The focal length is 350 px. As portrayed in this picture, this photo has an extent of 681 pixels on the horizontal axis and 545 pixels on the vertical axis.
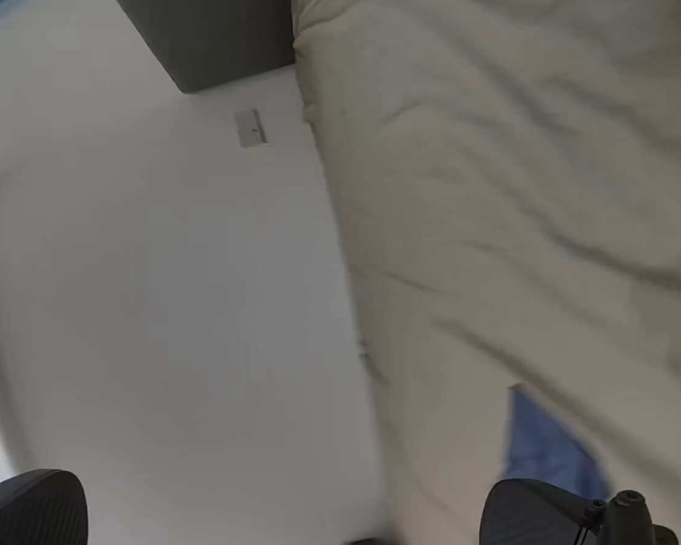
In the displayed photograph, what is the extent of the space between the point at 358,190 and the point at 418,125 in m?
0.34

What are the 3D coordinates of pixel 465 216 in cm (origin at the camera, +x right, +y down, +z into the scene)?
(13.6, -6.2, 36.2)

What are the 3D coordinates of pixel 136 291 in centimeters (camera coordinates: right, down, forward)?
(-83.5, 6.7, 125.6)

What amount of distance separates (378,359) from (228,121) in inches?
44.08

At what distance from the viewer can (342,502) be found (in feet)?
4.52

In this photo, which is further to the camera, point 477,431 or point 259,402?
point 259,402

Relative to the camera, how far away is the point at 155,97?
1.28m

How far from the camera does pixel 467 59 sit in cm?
25.6

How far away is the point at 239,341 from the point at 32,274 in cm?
105.8

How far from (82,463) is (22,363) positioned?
58.1 cm

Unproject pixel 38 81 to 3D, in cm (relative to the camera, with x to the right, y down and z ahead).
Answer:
(-149.6, -106.2, 115.3)

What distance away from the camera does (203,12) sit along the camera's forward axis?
85.0 cm

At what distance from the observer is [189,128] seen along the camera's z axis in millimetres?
1309

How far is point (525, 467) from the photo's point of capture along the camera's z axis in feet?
1.03

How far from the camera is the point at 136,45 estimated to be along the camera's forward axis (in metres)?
1.27

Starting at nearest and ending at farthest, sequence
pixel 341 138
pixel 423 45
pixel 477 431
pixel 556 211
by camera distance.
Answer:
pixel 556 211
pixel 423 45
pixel 477 431
pixel 341 138

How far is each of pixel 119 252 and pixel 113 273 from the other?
9.3 cm

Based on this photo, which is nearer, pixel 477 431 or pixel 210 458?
pixel 477 431

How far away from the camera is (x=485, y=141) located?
0.932ft

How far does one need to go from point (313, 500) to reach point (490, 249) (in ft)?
4.90

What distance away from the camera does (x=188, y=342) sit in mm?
1287

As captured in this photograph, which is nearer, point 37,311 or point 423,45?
point 423,45

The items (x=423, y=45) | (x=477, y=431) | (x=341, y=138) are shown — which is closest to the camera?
(x=423, y=45)
